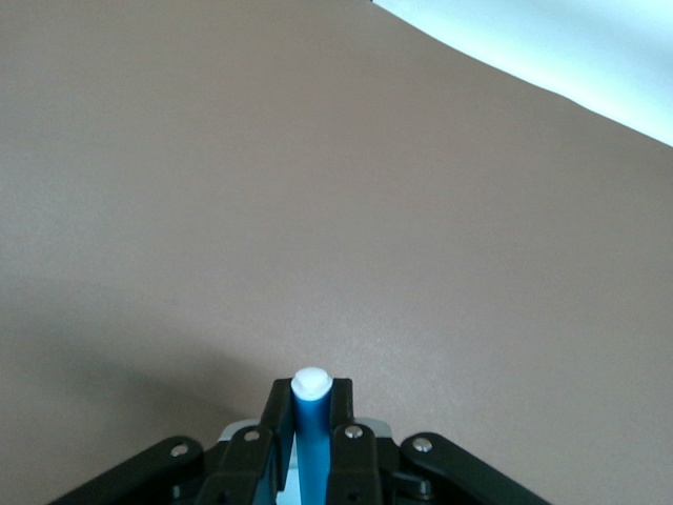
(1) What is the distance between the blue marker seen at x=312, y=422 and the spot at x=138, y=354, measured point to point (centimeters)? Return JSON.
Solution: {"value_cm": 18.1}
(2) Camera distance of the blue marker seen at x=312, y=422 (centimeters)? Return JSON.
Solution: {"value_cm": 14.6}
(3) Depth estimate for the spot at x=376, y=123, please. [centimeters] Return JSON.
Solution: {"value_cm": 34.6}
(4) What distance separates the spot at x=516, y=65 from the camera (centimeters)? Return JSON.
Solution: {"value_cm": 37.9}
